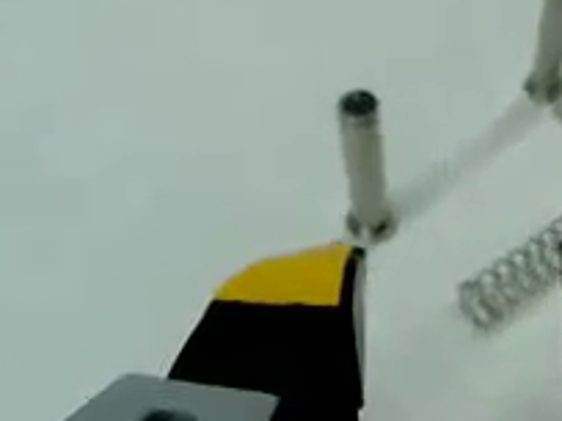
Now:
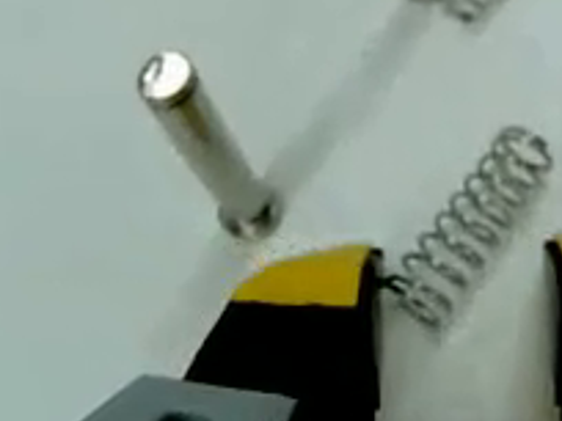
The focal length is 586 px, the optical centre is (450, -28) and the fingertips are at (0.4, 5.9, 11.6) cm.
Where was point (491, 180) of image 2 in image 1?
[559, 236]
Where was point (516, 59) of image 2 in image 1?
out of view
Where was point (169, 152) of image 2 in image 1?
[334, 158]
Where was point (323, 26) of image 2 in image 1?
[457, 101]
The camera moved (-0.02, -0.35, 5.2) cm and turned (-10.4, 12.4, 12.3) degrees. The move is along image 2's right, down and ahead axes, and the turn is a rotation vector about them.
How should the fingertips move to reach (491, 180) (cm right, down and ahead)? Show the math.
Same point in image 1: (559, 236)
Lens distortion: too large to triangulate
Depth ≈ 14.1 cm
Right of the camera ≈ 1.0 cm
Down from the camera ≈ 5.3 cm
From the fingertips = (right, down, depth) − fingertips = (1.0, 5.3, 14.1) − (0.4, 5.9, 11.6) = (0.6, -0.6, 2.5) cm
Would the fingertips close on that exact spot? no
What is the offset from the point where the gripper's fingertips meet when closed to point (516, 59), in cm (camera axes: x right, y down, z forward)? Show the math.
Same point in image 1: out of view, so can't triangulate
Depth ≈ 17.2 cm
Right of the camera = (x − centre x) × depth ÷ focal length = (516 − 450) × 17.2 ÷ 586 = 1.9 cm
Down from the camera = (y − centre y) × depth ÷ focal length = (59 − (-28)) × 17.2 ÷ 586 = 2.6 cm
From the fingertips = (right, down, depth) − fingertips = (1.9, 2.6, 17.2) − (0.4, 5.9, 11.6) = (1.5, -3.3, 5.6) cm
Would the fingertips close on that exact spot? no
